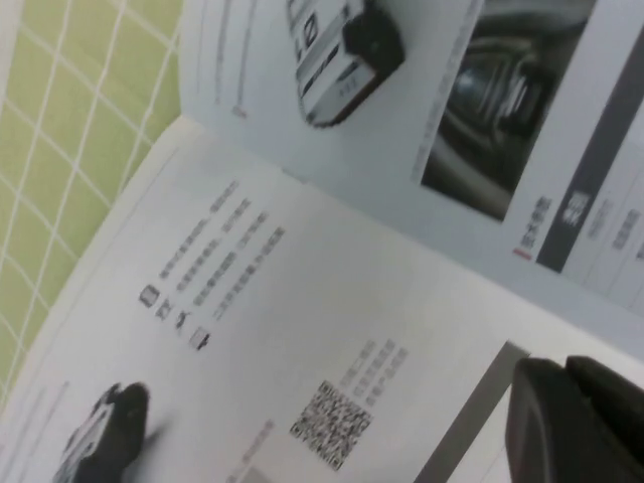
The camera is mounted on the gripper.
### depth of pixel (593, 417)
Around 3.5 inches.

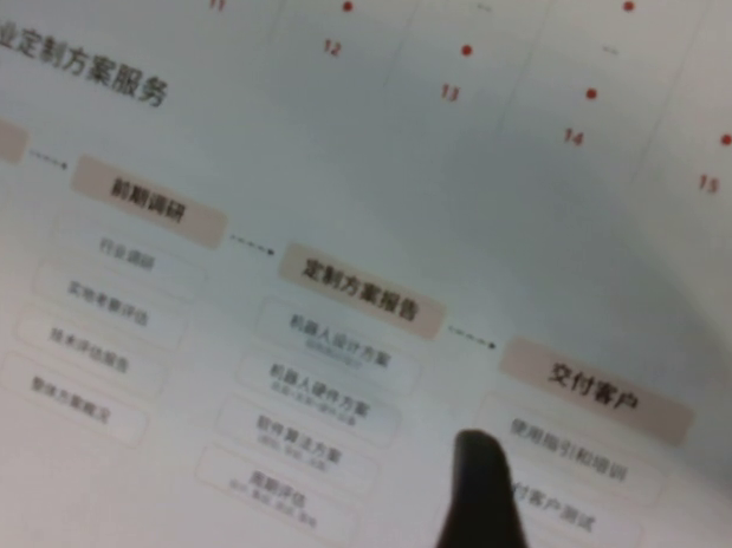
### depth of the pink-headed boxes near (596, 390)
Around 5.4 inches.

